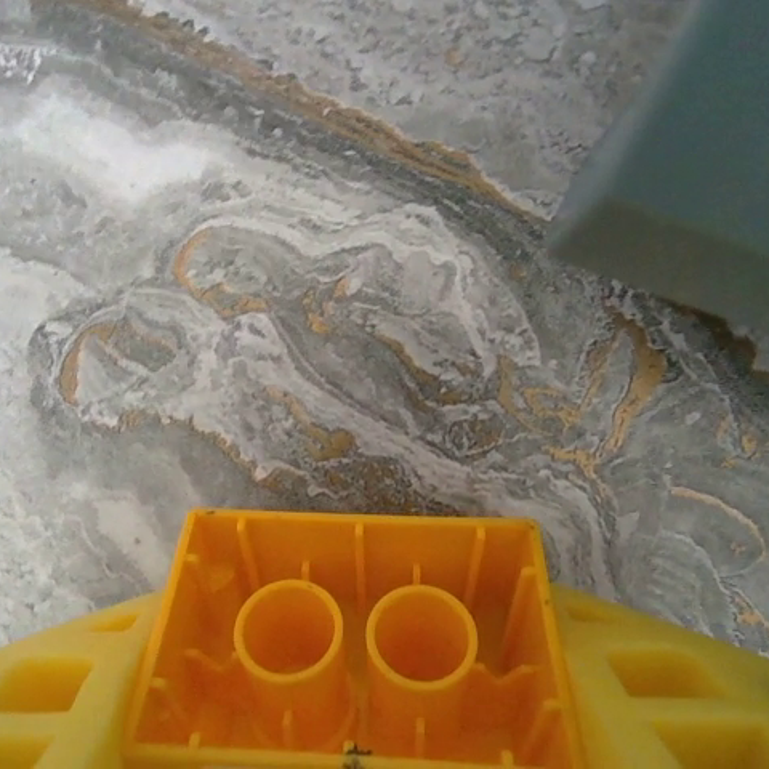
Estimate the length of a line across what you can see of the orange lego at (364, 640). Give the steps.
Real size: about 4.8 cm
Edges: (149, 638), (557, 642)
Size in pixels = sqrt((557 - 149)^2 + (642 - 638)^2) = 408 px
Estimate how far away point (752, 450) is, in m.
0.094
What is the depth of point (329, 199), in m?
0.101
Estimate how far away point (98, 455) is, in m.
0.103
